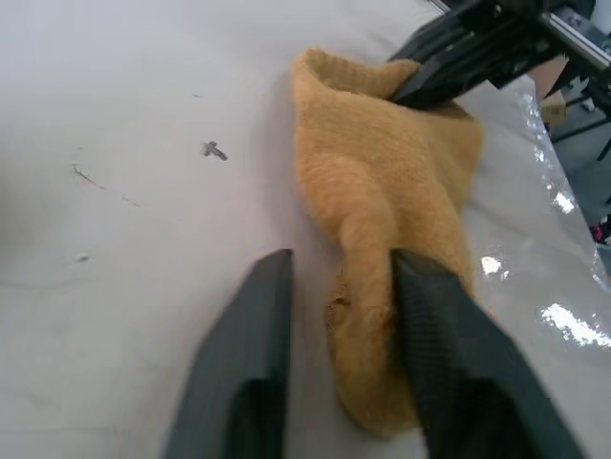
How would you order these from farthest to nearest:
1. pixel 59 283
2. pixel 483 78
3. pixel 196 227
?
pixel 483 78
pixel 196 227
pixel 59 283

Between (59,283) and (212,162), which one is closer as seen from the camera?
(59,283)

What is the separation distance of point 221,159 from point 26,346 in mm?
71

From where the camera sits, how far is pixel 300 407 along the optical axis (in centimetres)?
8.3

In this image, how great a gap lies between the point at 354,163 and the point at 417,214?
0.023 metres

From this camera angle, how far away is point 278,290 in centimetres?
7.5

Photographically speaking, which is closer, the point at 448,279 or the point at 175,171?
the point at 448,279

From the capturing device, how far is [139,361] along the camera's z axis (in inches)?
3.04

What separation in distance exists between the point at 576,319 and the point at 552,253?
0.031m

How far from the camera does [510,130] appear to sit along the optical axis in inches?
8.38

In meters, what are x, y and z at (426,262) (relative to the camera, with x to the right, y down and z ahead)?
(0.027, 0.007, 0.084)

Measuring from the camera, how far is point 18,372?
6.9cm

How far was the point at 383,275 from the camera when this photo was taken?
85mm

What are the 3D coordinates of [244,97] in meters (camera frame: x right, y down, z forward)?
(-0.023, -0.050, 0.141)

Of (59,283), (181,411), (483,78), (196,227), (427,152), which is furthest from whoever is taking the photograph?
(483,78)

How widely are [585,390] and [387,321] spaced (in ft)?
0.286

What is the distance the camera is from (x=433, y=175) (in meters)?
0.119

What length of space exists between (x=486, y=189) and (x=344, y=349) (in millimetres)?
120

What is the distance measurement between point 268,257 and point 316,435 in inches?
1.68

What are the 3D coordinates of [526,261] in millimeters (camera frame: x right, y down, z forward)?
(87, 12, 147)

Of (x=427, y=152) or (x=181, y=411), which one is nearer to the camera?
(x=181, y=411)

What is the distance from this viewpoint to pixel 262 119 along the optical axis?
0.137 metres

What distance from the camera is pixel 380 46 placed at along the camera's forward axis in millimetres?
214
